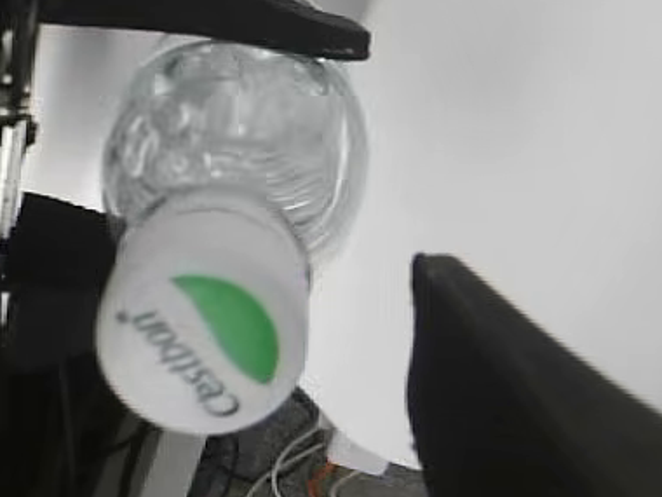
Question: How far ahead of the fingertips, along the gripper's axis, is the bottle at (239, 136)? Roughly is fine.
Answer: around 64 mm

Question: To aim at the bottle at (239, 136), where should the TCP go, across and up or down? Roughly is fine.
Answer: right: 8 mm, then up: 1 mm

Question: distance from fingertips to the cap at (202, 323)? Roughly is fine.
Answer: around 1 mm

